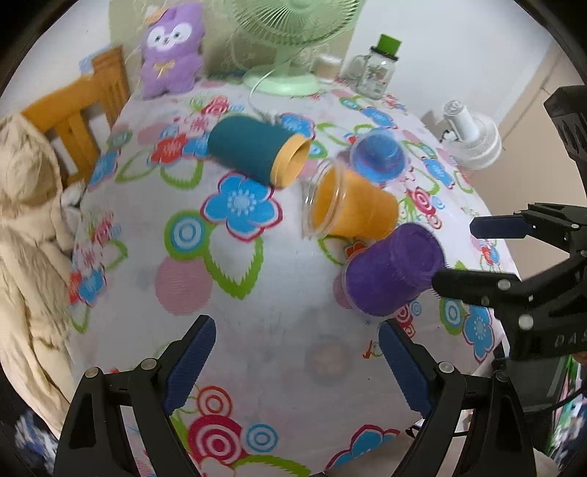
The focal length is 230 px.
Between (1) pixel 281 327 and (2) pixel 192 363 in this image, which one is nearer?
(2) pixel 192 363

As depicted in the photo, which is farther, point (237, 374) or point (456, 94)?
point (456, 94)

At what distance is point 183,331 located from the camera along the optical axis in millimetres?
167

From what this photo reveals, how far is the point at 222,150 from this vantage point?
222 millimetres

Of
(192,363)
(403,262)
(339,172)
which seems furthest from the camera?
(339,172)

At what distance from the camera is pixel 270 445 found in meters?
0.137

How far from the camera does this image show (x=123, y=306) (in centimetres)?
16.1

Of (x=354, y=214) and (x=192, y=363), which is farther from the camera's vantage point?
(x=354, y=214)

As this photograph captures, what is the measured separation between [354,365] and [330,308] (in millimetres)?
58

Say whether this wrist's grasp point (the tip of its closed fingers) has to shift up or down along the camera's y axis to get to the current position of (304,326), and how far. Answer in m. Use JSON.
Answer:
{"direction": "down", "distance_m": 0.027}

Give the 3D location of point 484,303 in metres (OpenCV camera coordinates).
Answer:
(0.095, 0.024, 0.081)

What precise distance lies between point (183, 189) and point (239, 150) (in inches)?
3.06

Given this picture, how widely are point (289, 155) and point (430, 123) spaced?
0.929 meters

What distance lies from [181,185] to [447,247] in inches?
13.96

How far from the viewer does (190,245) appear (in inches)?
7.92

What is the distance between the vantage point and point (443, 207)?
0.301 meters

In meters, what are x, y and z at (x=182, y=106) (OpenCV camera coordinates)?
(-0.204, -0.268, 0.303)

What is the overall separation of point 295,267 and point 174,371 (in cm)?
15.4

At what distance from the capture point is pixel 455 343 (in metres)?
0.205

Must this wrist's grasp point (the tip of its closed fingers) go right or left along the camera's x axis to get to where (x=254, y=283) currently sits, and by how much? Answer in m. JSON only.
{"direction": "left", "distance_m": 0.036}

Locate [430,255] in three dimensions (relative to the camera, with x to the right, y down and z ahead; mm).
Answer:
(104, 0, 152)

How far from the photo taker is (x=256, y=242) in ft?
0.704

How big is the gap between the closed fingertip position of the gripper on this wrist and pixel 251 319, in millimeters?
67

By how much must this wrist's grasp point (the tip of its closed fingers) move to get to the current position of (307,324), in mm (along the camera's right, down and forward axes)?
(11, 26, 60)

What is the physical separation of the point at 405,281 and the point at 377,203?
8.2 centimetres

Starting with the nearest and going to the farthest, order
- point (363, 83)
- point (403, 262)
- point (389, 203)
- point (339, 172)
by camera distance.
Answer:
point (403, 262), point (339, 172), point (389, 203), point (363, 83)

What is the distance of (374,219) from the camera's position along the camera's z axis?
7.83 inches
